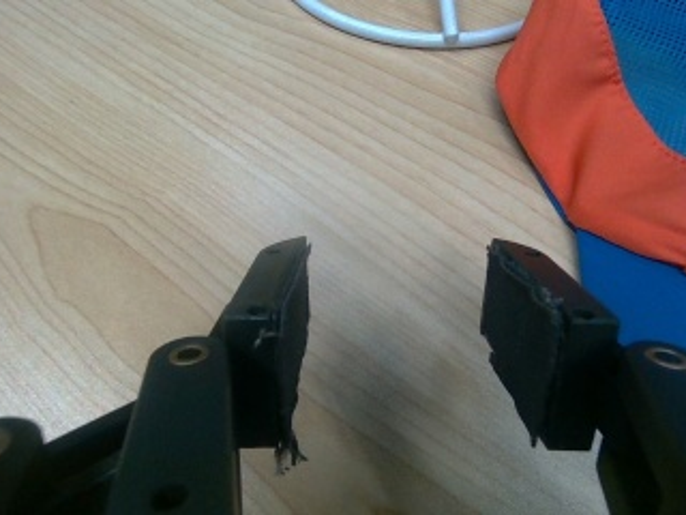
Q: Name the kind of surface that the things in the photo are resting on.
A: They are on a light wood-grain surface.
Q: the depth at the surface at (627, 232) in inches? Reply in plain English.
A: Roughly 4.8in.
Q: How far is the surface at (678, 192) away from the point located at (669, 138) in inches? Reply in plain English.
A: About 0.9in.
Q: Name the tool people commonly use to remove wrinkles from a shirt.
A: An iron
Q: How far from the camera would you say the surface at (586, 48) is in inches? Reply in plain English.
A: 5.5in, roughly.
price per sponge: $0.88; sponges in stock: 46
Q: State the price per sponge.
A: $0.88
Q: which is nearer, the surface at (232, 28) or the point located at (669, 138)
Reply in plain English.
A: That would be the point located at (669, 138).
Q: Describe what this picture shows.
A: Two black gripper fingers with worn padding are open above a light wood-grain surface, with an orange and blue fabric item with mesh on the right and a white curved rod or wire at the top.
